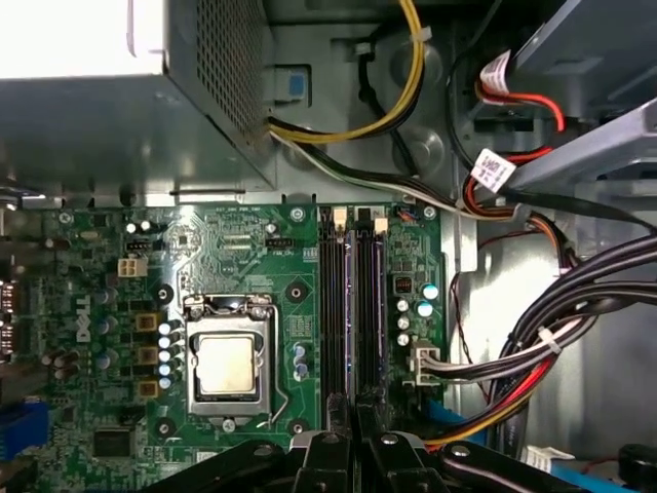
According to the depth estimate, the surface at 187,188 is 9.0 inches from the camera.
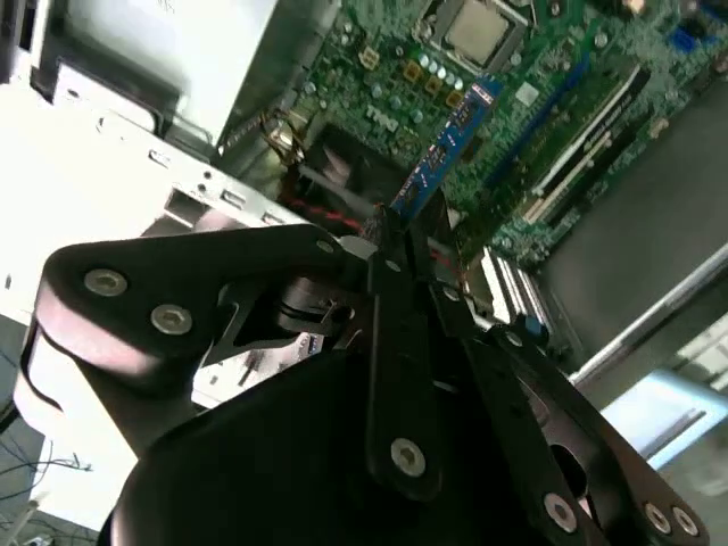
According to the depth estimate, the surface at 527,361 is 4.5 inches from the camera.
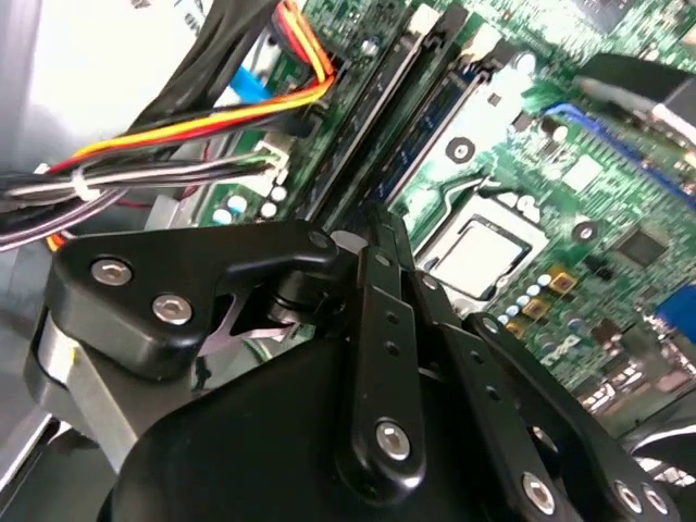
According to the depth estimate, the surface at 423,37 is 5.5 inches from the camera.
